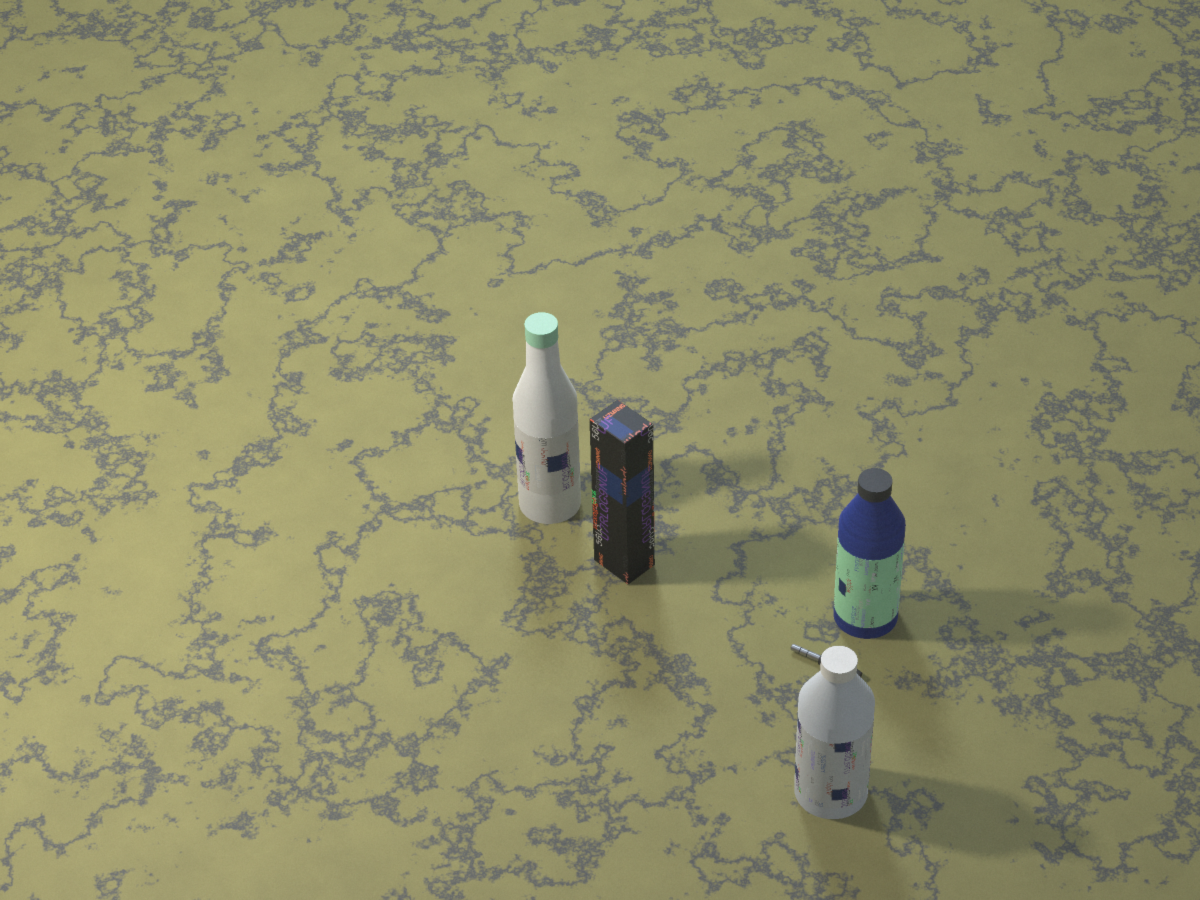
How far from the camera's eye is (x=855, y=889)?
89.04 inches

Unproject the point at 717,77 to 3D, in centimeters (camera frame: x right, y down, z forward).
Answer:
(13.4, -42.5, 306.8)

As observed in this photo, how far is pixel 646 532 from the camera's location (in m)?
2.488

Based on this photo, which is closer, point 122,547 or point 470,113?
point 122,547

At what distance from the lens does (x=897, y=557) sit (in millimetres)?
2398

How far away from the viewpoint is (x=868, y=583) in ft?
7.897

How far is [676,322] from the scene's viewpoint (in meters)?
2.773

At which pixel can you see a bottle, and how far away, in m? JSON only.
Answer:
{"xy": [869, 559], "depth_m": 2.385}

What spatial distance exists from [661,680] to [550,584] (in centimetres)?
15.7

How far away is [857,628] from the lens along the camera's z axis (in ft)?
8.045

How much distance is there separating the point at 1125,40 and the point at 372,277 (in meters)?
0.934

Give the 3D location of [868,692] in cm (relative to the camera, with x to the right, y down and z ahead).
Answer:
(22.4, 20.3, 224.4)

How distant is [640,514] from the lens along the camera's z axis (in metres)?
2.464

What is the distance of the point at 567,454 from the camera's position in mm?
2516

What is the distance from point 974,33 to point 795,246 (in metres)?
0.438

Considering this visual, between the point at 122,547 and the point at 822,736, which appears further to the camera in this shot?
the point at 122,547

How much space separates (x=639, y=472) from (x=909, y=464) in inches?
12.95

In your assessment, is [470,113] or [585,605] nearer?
[585,605]
